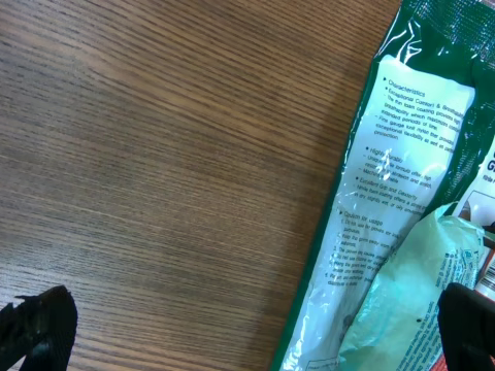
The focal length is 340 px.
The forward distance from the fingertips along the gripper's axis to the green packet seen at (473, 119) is 0.095 metres.
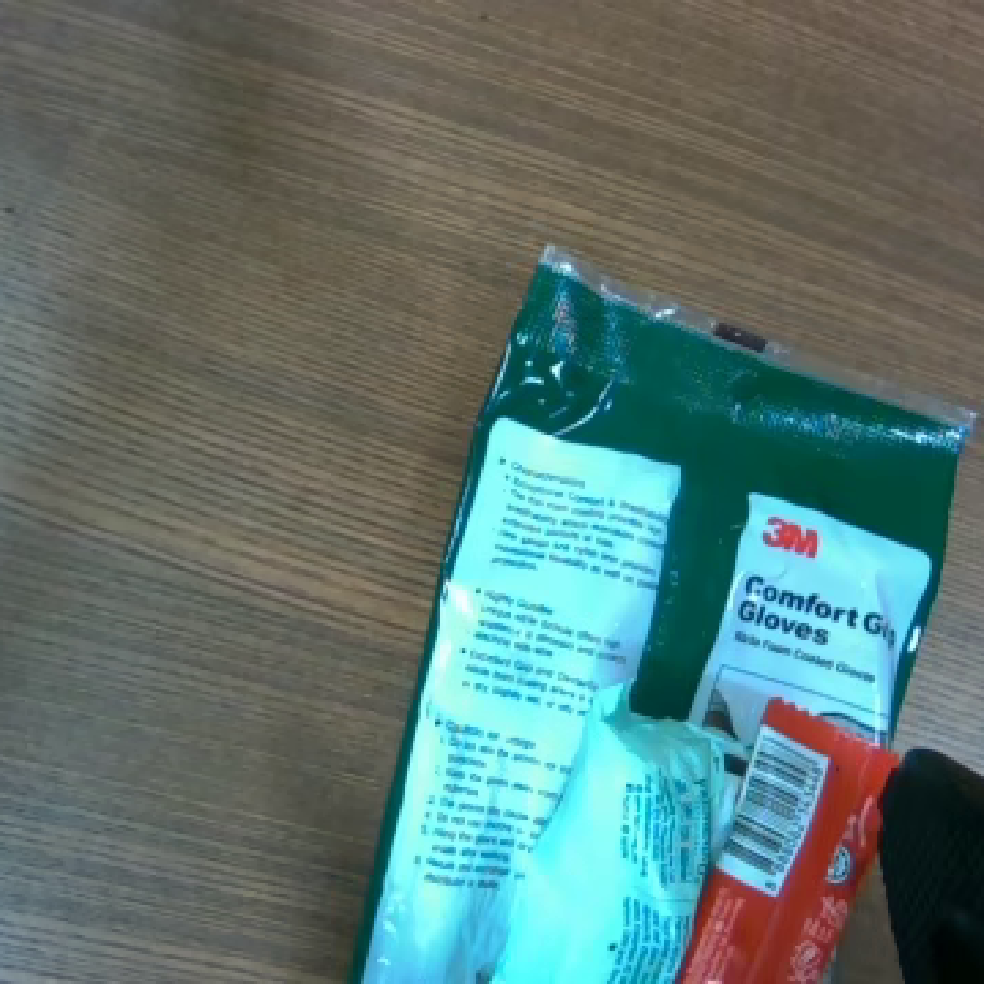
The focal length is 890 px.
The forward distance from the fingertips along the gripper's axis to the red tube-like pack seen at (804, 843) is 0.065 metres.
